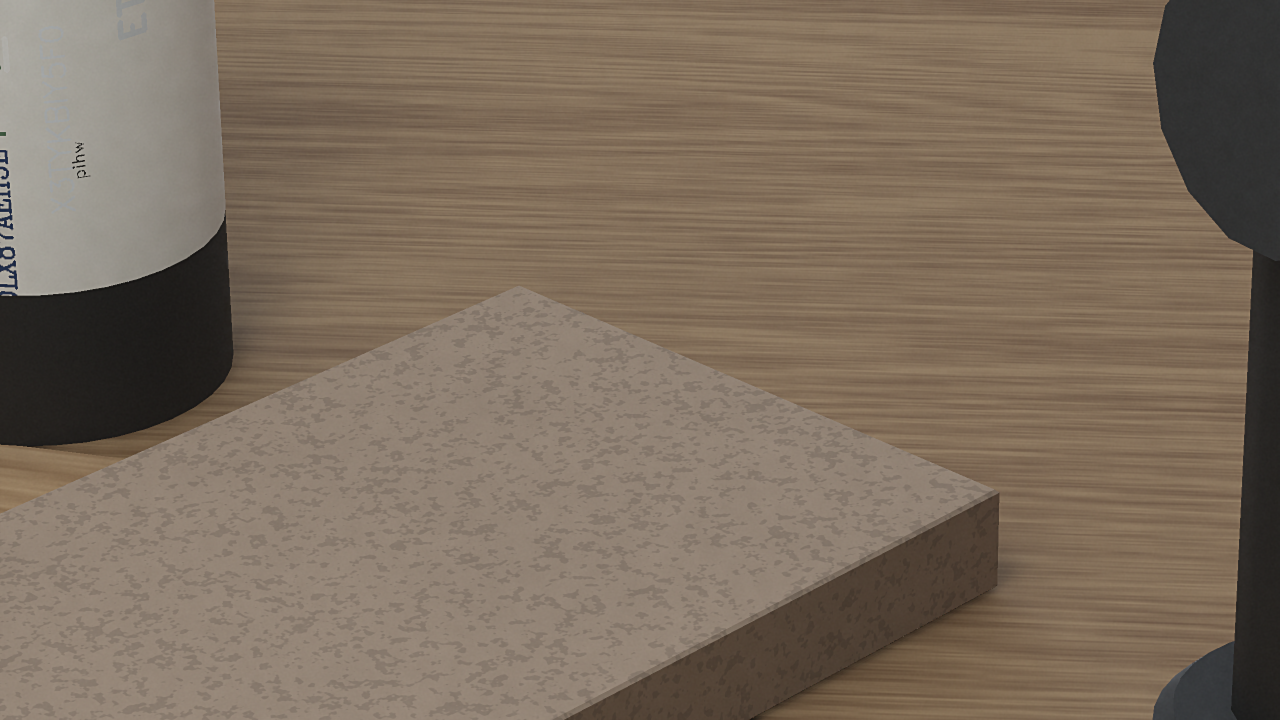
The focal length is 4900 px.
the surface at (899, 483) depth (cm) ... 109.4
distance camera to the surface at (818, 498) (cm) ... 108.9
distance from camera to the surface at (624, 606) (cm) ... 104.6
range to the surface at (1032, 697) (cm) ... 106.0
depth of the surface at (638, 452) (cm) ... 110.9
